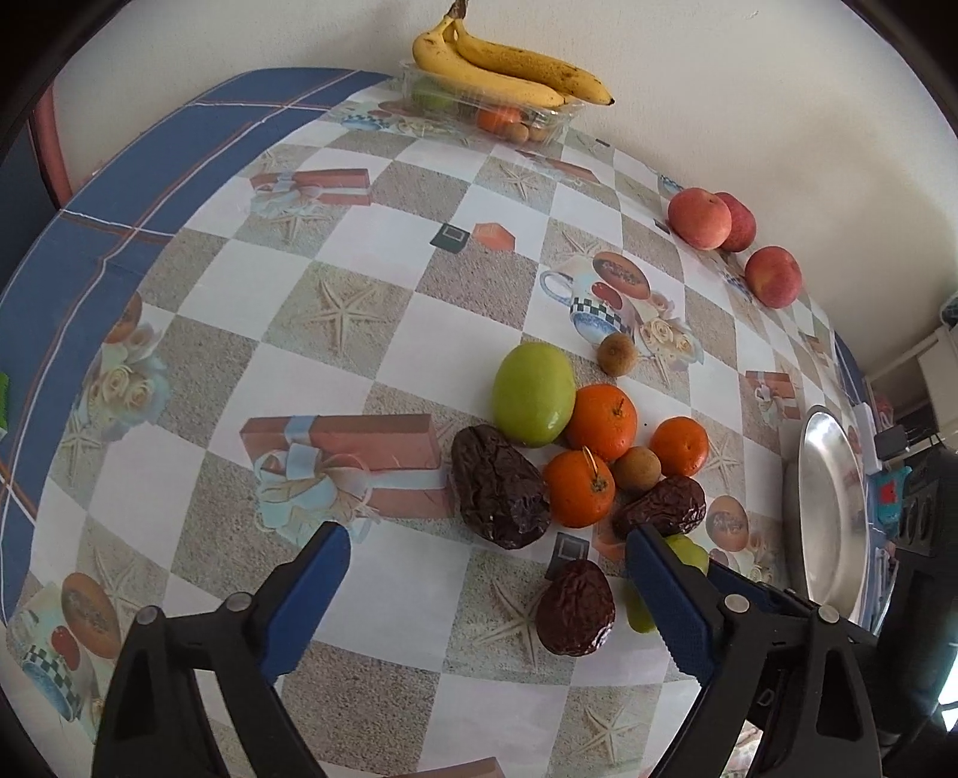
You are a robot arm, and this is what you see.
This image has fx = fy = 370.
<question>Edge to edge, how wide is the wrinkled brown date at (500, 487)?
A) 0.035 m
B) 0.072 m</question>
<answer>A</answer>
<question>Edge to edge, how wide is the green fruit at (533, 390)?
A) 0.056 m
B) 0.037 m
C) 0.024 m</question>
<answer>B</answer>
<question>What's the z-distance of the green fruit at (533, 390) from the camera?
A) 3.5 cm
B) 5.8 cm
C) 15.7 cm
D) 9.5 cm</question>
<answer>C</answer>
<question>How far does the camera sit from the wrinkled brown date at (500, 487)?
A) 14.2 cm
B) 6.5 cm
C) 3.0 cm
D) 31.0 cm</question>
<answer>A</answer>
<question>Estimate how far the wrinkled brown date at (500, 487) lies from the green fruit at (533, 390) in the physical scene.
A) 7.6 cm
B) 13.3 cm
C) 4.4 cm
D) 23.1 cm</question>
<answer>C</answer>
